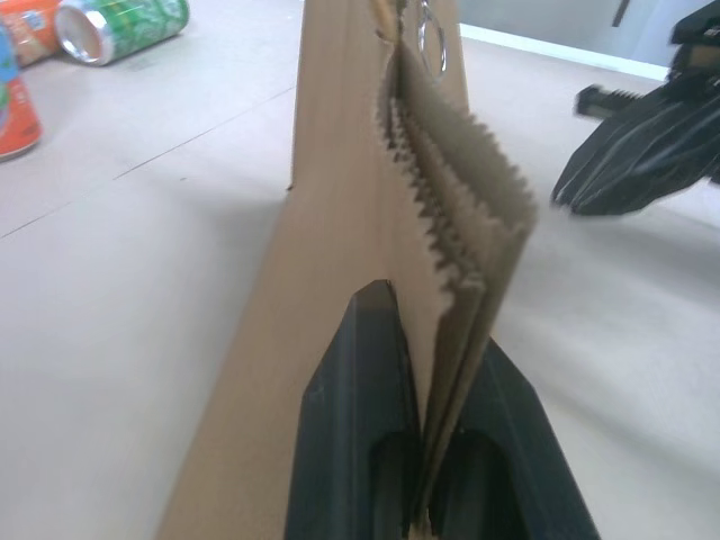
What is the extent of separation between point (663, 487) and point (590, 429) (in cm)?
3.0

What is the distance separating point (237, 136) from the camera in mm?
336

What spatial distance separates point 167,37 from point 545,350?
0.491 meters

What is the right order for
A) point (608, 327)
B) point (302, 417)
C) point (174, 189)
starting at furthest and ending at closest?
point (174, 189) → point (608, 327) → point (302, 417)

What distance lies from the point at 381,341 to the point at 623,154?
0.128 m

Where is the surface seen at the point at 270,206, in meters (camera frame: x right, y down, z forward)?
(-0.053, -0.039, 0.272)

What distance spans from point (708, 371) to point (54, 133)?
425 mm

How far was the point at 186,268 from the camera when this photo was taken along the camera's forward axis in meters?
0.226

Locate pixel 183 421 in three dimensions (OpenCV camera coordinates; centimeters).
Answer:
(-6.4, 5.6, 16.4)

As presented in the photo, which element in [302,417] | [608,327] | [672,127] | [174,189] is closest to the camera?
[302,417]

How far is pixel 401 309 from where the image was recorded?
0.075 meters

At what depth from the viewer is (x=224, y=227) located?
0.833 feet

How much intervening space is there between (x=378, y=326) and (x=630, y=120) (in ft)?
0.468

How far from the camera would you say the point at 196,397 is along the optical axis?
0.171 m

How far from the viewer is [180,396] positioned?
0.562 feet

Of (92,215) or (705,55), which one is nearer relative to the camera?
(705,55)

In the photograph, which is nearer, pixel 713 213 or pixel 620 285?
pixel 620 285

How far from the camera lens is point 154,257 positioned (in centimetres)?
23.1

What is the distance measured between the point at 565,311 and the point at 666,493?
0.091m

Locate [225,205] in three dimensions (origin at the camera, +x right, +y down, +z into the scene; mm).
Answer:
(-80, -39, 270)

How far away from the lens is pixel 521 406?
6.3cm

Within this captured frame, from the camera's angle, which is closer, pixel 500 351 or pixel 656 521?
pixel 500 351

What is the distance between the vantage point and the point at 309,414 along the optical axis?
0.061 metres
